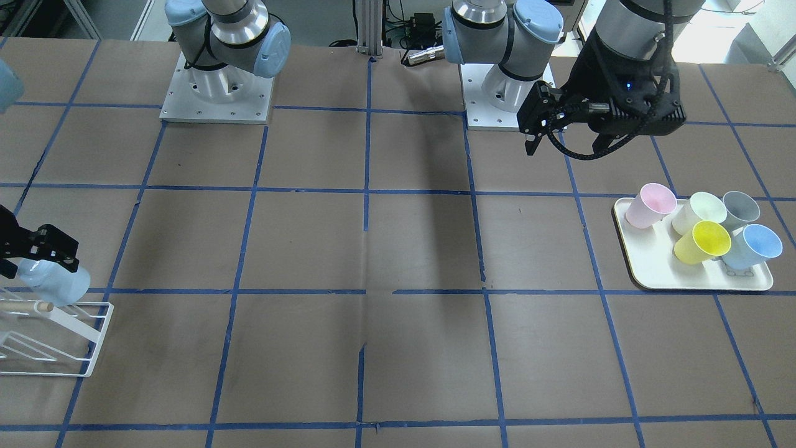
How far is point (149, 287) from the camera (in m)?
0.84
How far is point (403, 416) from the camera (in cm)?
74.3
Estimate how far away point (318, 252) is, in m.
0.89
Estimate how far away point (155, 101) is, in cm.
107.8
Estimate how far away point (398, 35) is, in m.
2.27
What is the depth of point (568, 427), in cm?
74.5
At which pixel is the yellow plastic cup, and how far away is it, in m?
(708, 239), 0.893 m
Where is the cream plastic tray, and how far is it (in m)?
(652, 261), 0.911 m
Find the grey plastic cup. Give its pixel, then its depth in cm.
(742, 210), 92.6 cm
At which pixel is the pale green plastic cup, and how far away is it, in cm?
(705, 206), 92.3 cm
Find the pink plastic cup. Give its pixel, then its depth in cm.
(653, 201), 94.0 cm
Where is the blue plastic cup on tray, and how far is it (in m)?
(750, 249), 0.860 m
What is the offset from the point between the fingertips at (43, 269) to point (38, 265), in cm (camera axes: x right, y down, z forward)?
-1.7, -0.5, 1.1
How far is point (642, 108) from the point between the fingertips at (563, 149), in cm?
18.1
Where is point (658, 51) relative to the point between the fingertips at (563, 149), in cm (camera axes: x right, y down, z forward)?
2.1, -5.8, -17.4
